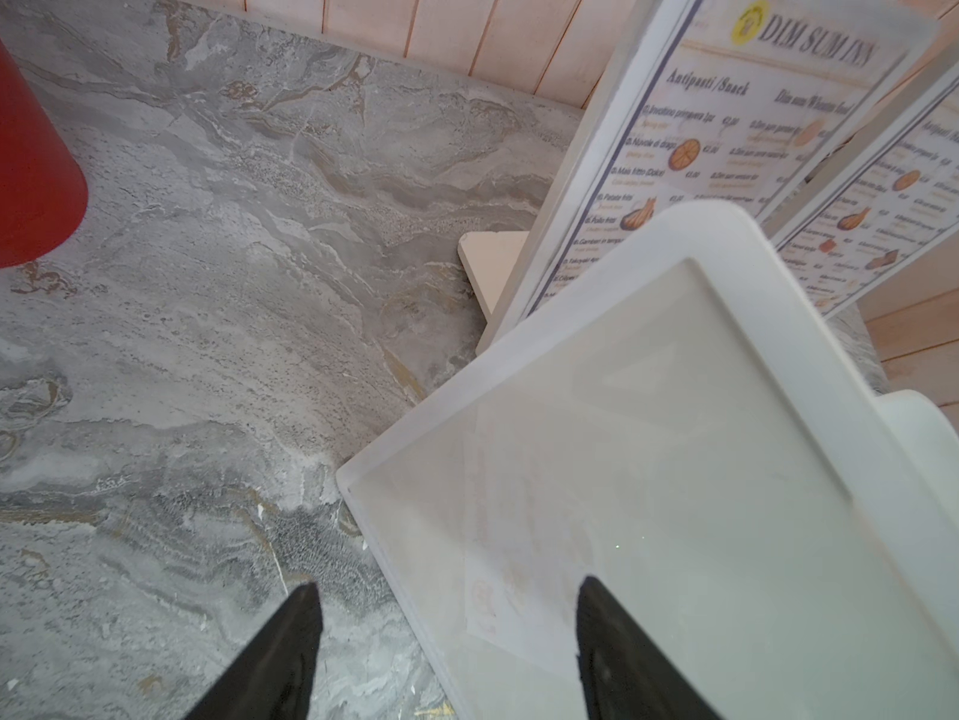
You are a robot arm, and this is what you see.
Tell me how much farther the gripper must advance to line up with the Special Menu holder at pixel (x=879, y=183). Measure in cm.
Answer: 23.3 cm.
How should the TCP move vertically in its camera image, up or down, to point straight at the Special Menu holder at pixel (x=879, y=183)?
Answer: Up.
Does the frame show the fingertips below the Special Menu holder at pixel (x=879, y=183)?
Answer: Yes.
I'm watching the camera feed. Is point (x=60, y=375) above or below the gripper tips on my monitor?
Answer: Above.
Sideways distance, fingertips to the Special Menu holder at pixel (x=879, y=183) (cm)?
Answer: Right 29.2 cm.
